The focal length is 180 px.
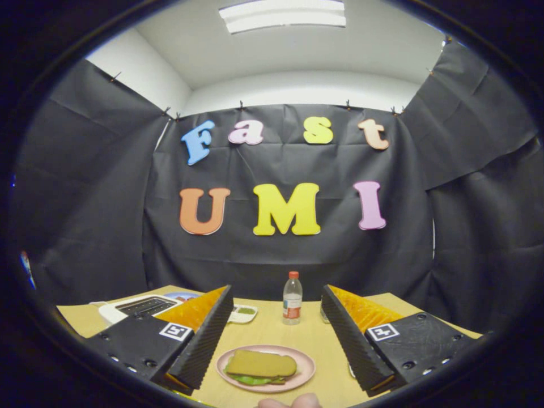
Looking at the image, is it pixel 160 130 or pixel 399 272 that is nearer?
pixel 399 272

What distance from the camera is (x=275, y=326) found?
48.4cm

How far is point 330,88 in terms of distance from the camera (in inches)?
49.01

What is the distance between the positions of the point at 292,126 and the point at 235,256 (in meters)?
0.99

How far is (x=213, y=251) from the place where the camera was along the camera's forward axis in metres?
0.94

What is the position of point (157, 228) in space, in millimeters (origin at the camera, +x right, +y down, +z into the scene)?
(-699, 166, 937)

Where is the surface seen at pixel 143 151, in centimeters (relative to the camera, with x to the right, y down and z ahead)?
(-91.5, -42.8, 99.3)

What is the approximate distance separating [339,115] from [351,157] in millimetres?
423

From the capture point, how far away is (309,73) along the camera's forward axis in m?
1.37

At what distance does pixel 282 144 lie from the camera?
3.554 feet

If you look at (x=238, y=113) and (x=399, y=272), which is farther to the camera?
(x=238, y=113)

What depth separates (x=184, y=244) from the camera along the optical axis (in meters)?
0.95

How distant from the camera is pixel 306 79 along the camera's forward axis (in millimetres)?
1341

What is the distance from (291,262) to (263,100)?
1418mm

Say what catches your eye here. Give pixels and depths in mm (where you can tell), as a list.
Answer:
- pink plate (300,368)
- clear bottle (292,298)
- white toaster (141,307)
- small white tray (244,313): 570 mm

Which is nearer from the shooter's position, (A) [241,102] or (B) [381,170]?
(B) [381,170]

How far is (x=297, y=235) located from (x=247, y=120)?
0.93 meters

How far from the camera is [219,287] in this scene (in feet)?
2.89
